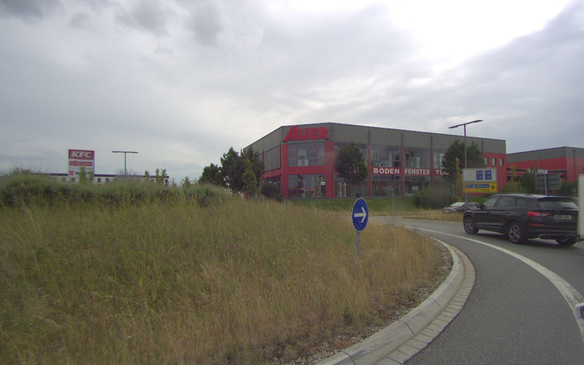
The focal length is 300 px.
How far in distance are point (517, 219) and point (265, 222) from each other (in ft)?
27.4

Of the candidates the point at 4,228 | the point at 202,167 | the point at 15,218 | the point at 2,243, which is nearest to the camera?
the point at 2,243

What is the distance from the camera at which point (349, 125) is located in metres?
46.1

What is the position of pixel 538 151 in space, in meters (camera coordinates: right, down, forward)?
(60.69, -7.26, 74.49)

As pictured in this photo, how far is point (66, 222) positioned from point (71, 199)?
81.2 inches

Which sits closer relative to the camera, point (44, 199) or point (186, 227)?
point (186, 227)

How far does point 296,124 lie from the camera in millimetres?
45850

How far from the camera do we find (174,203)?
9.50m

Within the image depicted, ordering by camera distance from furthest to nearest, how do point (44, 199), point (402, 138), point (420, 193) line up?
point (402, 138) → point (420, 193) → point (44, 199)

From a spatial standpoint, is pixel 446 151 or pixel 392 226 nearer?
pixel 392 226

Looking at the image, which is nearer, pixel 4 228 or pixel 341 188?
pixel 4 228

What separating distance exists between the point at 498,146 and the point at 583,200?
63.5 metres

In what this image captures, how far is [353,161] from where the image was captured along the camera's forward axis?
37.3m

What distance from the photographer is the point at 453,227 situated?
1503 cm

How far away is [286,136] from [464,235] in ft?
120

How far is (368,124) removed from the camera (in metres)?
47.5

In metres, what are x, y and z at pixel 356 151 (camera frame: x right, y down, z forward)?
(8.11, -3.78, 38.26)

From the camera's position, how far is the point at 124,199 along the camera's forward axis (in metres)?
7.68

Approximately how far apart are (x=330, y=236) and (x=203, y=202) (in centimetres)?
499

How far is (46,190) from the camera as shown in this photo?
305 inches

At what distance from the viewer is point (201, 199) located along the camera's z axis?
10.8 meters

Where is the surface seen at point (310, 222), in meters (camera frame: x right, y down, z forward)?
(0.59, 1.19, 9.34)

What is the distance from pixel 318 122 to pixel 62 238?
41.8 m
